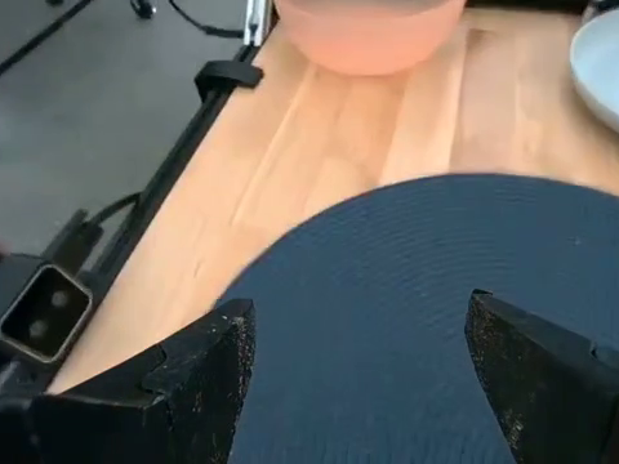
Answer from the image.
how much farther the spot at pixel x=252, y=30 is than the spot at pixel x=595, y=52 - 3.0 inches
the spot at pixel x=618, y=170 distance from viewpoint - 11.3 inches
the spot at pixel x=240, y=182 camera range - 12.2 inches
